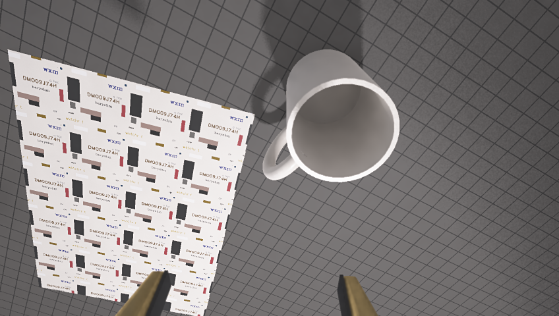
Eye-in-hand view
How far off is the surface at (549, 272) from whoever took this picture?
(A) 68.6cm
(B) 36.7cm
(B)

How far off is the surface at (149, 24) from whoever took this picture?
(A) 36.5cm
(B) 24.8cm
(B)

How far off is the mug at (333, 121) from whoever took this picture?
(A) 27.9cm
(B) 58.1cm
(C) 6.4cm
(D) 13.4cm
(A)

